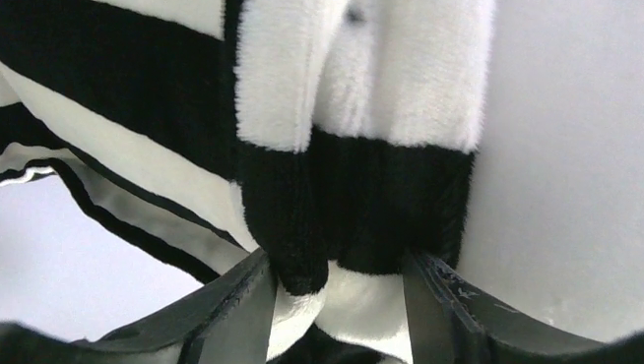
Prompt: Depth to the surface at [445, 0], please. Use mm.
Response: 114 mm

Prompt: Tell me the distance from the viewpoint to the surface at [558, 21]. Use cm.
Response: 11.8 cm

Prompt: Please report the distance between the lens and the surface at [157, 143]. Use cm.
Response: 18.7 cm

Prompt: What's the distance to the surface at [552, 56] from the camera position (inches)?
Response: 4.8 in

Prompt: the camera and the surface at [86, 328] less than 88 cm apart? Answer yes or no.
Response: yes

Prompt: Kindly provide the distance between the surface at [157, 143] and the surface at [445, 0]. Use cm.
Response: 13.1 cm

